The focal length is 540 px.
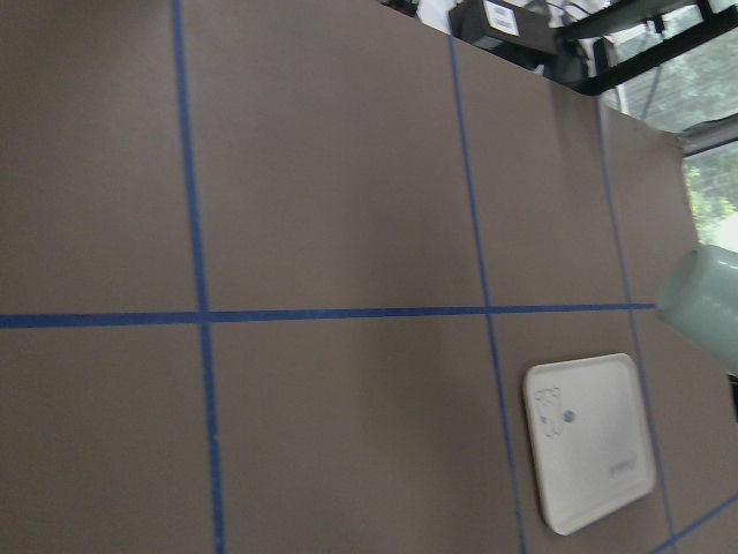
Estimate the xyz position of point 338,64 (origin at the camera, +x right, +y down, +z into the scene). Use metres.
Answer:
(-0.037, -0.261, 0.649)

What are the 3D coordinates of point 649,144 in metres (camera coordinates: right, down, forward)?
(0.593, -0.284, 1.129)

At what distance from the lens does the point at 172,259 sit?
0.496m

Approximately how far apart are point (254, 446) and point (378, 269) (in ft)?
0.794

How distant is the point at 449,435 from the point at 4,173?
1.722 feet

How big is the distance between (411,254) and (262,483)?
0.314 m

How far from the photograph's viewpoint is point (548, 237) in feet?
2.731

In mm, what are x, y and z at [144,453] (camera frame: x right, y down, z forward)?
(-186, 144, 444)

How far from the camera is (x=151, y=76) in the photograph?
517 millimetres

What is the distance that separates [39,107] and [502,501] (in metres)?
0.668

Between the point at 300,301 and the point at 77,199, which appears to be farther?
the point at 300,301

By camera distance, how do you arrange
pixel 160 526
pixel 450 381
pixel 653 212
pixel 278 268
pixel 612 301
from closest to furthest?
pixel 160 526 → pixel 278 268 → pixel 450 381 → pixel 612 301 → pixel 653 212

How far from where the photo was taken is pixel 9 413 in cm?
39.1

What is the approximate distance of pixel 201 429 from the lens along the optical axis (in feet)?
1.556

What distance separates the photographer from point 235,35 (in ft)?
1.874

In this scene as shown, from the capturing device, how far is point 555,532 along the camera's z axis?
2.265 ft

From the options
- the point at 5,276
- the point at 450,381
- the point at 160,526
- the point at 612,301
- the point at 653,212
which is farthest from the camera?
the point at 653,212

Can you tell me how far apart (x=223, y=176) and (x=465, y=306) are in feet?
1.170

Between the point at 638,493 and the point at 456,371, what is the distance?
1.337ft

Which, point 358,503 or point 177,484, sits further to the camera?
point 358,503

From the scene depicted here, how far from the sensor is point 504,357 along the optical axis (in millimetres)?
719

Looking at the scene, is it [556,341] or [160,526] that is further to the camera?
[556,341]

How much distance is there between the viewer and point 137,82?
50.7 centimetres
